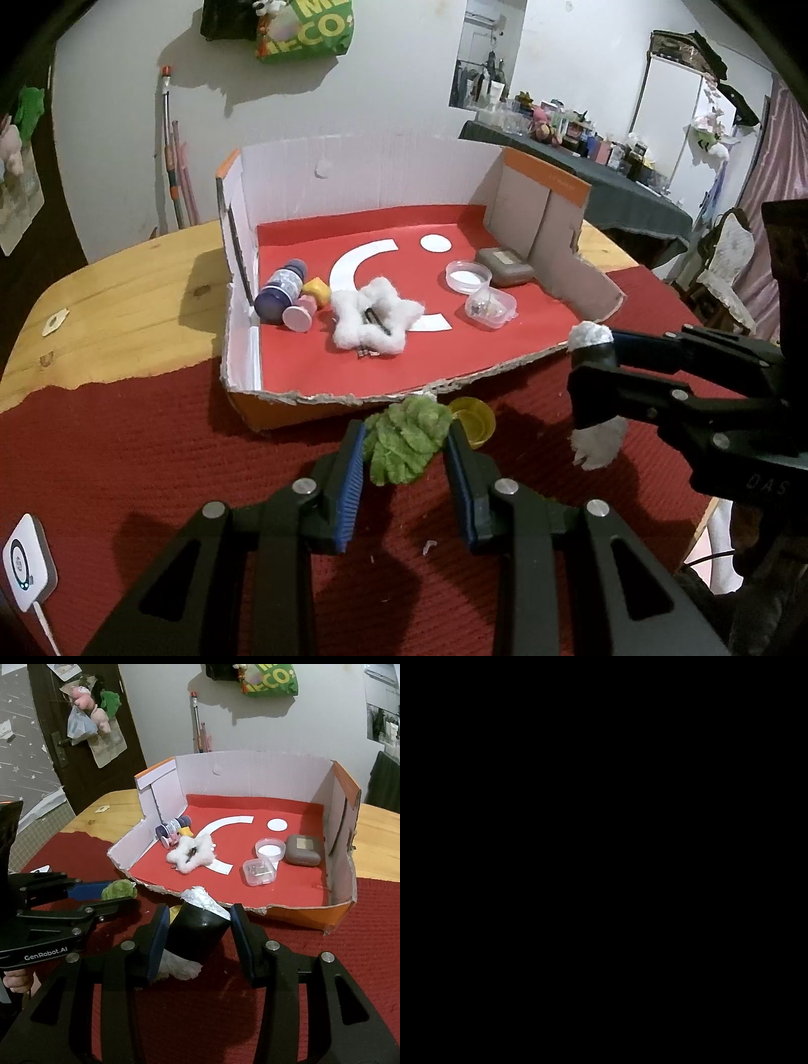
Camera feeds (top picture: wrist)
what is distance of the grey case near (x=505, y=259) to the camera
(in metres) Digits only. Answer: 0.267
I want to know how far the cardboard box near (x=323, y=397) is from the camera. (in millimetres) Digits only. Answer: 131
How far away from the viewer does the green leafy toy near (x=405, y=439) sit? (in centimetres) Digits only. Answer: 10.1
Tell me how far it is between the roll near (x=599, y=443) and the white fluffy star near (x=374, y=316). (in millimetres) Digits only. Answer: 161
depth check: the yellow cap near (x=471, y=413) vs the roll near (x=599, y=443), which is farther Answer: yellow cap
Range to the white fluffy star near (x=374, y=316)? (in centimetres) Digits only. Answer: 21.3
